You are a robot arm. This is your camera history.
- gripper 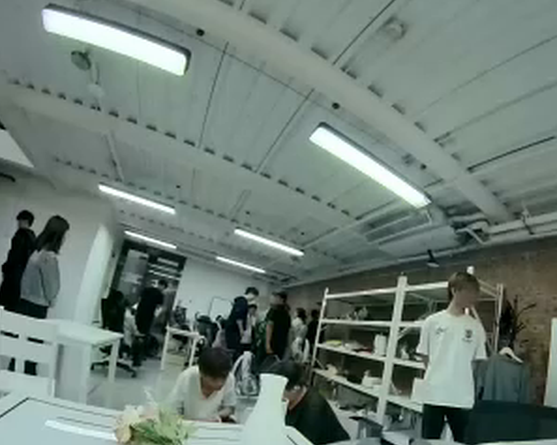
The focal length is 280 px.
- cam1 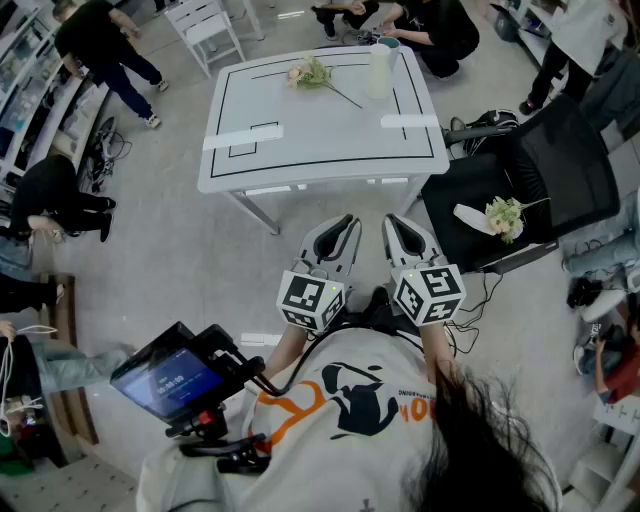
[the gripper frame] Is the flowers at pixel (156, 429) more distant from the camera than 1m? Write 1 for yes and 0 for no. 0
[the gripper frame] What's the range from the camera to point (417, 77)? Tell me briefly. It's about 1.80m away.
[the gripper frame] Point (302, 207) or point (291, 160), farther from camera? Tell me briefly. point (302, 207)
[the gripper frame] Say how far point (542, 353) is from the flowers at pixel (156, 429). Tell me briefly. About 2.81m, straight-line.
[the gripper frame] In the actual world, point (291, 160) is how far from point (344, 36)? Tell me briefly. ~1.66m
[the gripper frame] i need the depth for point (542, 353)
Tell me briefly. Estimated at 1.54m.
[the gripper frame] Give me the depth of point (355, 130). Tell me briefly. 2.53m.
